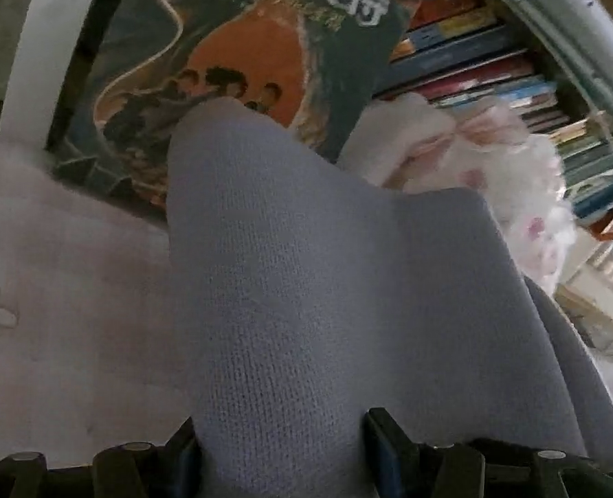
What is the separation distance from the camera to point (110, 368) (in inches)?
8.67

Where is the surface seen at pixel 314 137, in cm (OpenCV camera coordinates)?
(0.5, -6.8, 30.8)

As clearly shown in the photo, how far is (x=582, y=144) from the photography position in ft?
1.677

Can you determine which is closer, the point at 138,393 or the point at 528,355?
the point at 528,355

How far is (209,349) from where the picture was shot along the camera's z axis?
124 millimetres

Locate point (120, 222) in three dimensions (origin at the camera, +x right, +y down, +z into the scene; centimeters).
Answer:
(-11.4, -1.8, 30.3)

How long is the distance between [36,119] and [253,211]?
230 mm

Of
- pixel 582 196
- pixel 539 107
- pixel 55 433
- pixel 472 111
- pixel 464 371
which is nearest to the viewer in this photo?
pixel 464 371

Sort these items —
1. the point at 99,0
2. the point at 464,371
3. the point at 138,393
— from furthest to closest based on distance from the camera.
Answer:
the point at 99,0
the point at 138,393
the point at 464,371

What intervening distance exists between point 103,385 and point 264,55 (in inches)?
7.97

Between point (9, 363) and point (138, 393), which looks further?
point (138, 393)

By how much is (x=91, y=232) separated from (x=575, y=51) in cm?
40.6

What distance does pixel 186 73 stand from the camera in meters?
0.288

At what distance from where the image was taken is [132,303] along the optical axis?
259 mm

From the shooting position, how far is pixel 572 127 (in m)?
0.496

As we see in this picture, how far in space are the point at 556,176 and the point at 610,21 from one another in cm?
13.0

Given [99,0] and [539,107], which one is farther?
[539,107]

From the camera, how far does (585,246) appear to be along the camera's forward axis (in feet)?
1.770

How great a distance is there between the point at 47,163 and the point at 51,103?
0.041m

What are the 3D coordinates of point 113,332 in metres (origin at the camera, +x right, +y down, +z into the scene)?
(-0.095, 0.040, 0.238)

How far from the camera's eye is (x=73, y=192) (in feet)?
0.986

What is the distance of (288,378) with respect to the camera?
0.120 metres

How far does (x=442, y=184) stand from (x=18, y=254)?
0.268 meters
